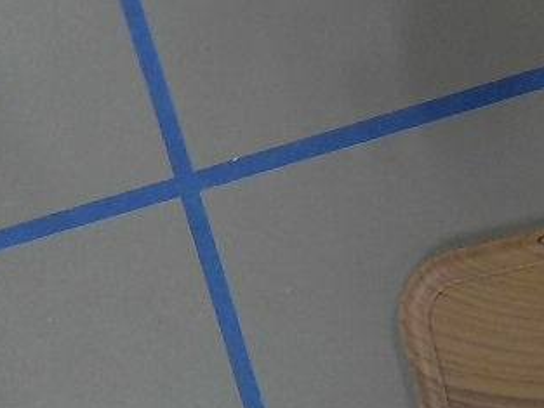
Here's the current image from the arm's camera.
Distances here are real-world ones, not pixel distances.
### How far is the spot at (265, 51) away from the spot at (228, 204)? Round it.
The spot at (228, 204) lies at a distance from the spot at (265, 51) of about 0.08 m.

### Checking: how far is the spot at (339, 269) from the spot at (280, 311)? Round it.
The vector from the spot at (339, 269) to the spot at (280, 311) has a length of 0.04 m.

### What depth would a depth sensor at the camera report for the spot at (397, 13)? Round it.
The range from the camera to the spot at (397, 13) is 0.38 m.

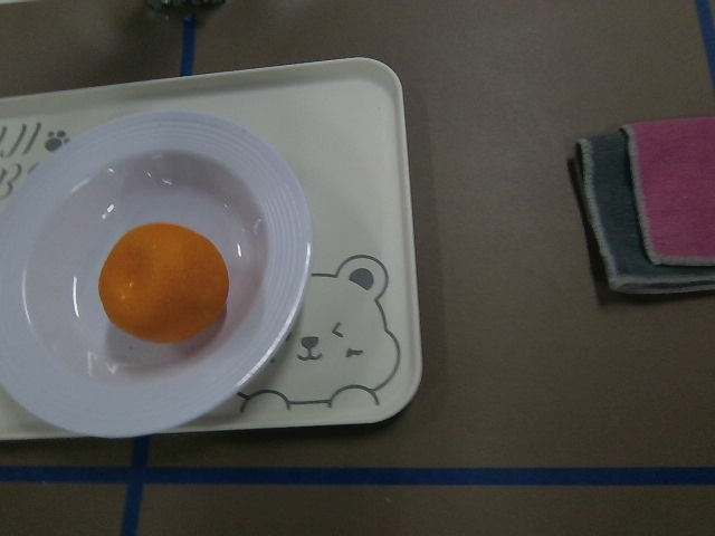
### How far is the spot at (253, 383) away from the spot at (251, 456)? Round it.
The spot at (251, 456) lies at a distance from the spot at (253, 383) of about 0.04 m.

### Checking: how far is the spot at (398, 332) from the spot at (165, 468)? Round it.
The vector from the spot at (398, 332) to the spot at (165, 468) has a length of 0.17 m.

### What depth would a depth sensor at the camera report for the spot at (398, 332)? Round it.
The range from the camera to the spot at (398, 332) is 0.33 m.

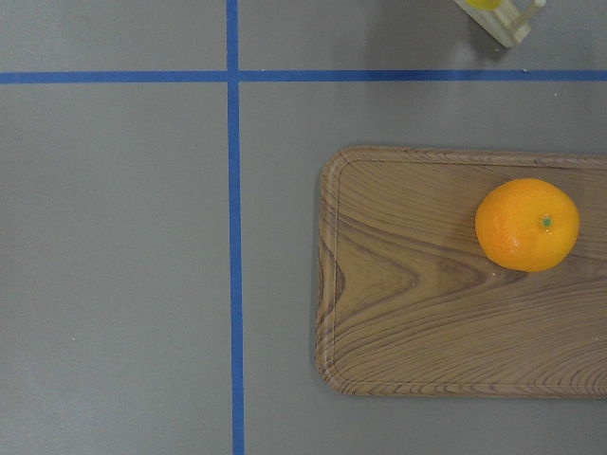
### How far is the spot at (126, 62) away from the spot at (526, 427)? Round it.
The spot at (526, 427) lies at a distance from the spot at (126, 62) of about 0.49 m.

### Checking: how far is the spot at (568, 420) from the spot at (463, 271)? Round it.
The vector from the spot at (568, 420) to the spot at (463, 271) has a length of 0.18 m.

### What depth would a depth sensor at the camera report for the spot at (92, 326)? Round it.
The range from the camera to the spot at (92, 326) is 0.39 m.

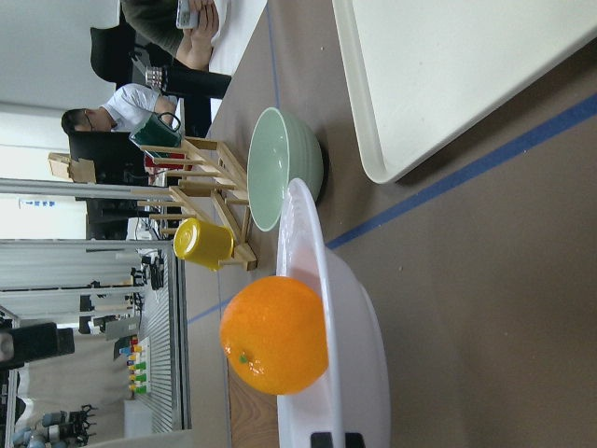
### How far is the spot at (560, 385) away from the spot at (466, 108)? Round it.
The spot at (466, 108) lies at a distance from the spot at (560, 385) of about 0.17 m.

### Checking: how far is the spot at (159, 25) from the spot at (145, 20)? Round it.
The vector from the spot at (159, 25) to the spot at (145, 20) has a length of 0.04 m.

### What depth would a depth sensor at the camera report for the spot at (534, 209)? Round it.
The range from the camera to the spot at (534, 209) is 0.24 m.

